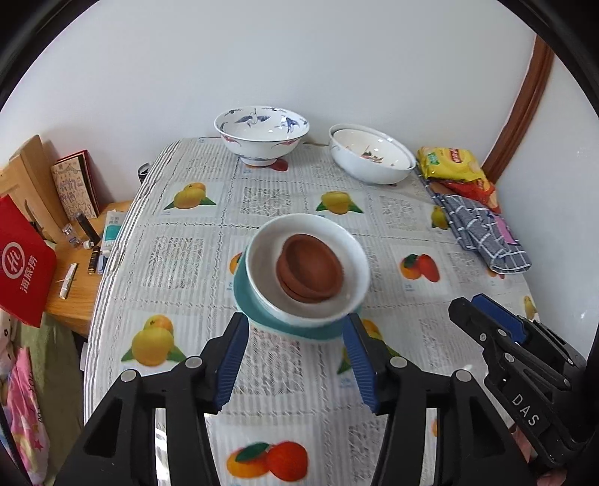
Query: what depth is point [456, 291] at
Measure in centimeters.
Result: 32.1 cm.
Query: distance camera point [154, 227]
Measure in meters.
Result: 0.298 m.
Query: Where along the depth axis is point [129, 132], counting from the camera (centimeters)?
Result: 40.0 cm.
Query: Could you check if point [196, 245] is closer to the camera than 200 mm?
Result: No.
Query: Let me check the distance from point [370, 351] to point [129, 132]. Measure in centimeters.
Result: 65.7 cm.
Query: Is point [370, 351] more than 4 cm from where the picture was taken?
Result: Yes.
